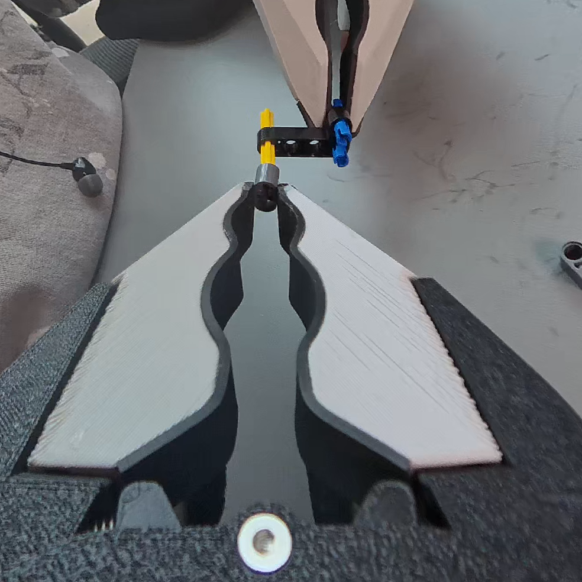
In camera coordinates, the spot at column 347, row 71 has a depth of sixteen centimetres.
From the viewpoint of this photo, the spot at column 178, row 529 is six centimetres away.
Going straight from the spot at column 355, row 277 to the spot at column 248, row 32 covers twenty-three centimetres.
